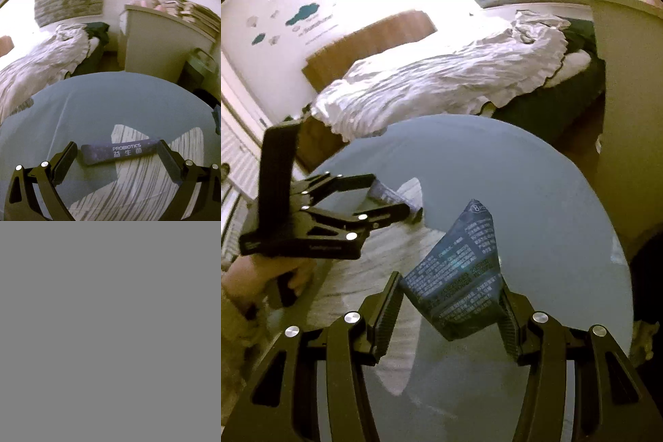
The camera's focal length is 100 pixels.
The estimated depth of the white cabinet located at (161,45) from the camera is 43.2 centimetres.
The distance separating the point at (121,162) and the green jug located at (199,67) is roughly 53.8 centimetres.
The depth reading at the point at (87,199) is 7.9 centimetres.
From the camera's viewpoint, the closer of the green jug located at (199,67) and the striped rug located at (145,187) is the striped rug.
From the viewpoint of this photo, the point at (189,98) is 17.8 centimetres away.
